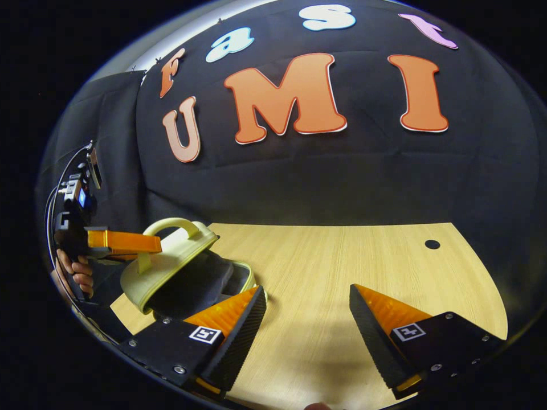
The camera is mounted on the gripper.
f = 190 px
How far away does the light wooden table near (371, 267) sit from the point where this was shot? In inches, please.
16.0 inches

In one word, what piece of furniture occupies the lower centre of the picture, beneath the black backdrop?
Table

How far from the camera would you say the surface at (220, 339) is? In inches, please.
2.6 inches

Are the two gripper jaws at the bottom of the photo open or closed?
The gripper jaws are open.

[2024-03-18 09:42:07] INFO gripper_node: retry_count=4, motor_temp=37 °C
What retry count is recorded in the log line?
4 retries

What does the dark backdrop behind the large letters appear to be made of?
Black fabric

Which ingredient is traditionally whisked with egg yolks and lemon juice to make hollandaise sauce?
Melted butter

